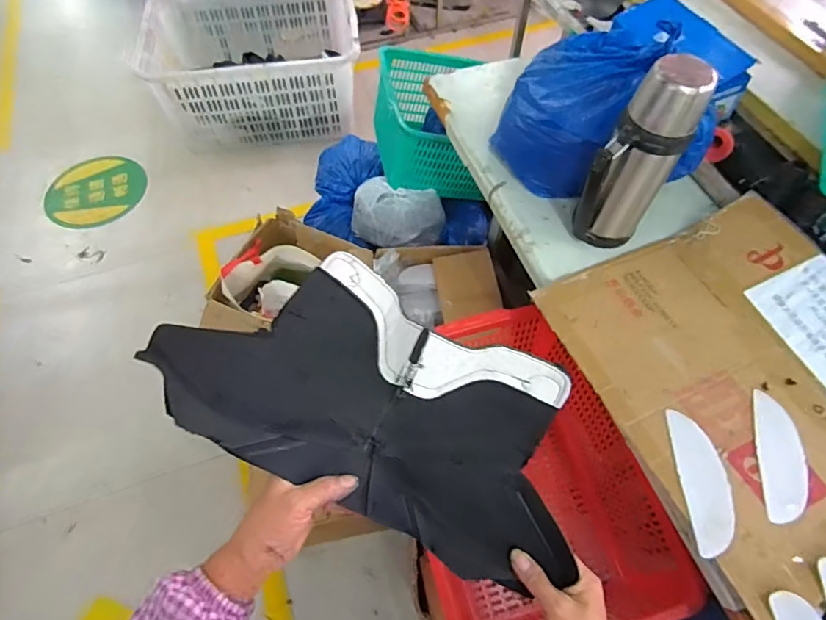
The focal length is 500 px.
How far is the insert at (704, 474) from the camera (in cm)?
69.0
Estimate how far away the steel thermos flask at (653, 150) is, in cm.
80.6
